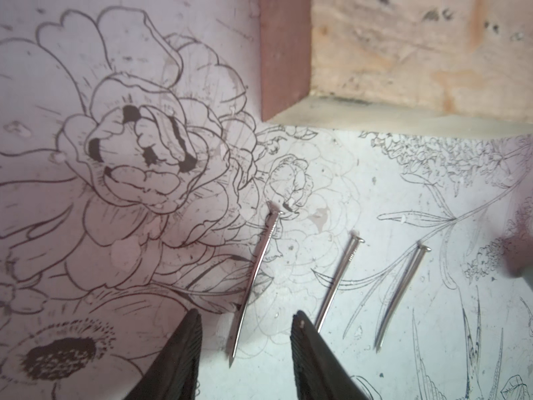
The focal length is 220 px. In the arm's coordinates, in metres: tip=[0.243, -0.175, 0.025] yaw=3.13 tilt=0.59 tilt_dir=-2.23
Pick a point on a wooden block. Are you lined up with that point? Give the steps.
Wooden block: at (412, 67)
Where the gripper would land: (235, 304)
Offset right in the image ≈ 0.063 m
Offset up in the image ≈ 0.101 m
Image right, in the arm's axes = (cos(yaw), sin(yaw)) = (cos(3.13), sin(3.13)) = (-1.000, 0.012)
Image up, in the arm's axes = (-sin(yaw), cos(yaw)) = (-0.012, -1.000)
Move = offset right * image right + offset up * image up = 0.063 * (-1.000, 0.012) + 0.101 * (-0.012, -1.000) = (-0.064, -0.100) m
New position = tip + move = (0.243, -0.175) + (-0.064, -0.100) = (0.179, -0.275) m
Length of the move = sqrt((-0.064)^2 + (-0.100)^2) = 0.119 m
Lined up (within 0.02 m)? 0.119 >= 0.02, so no
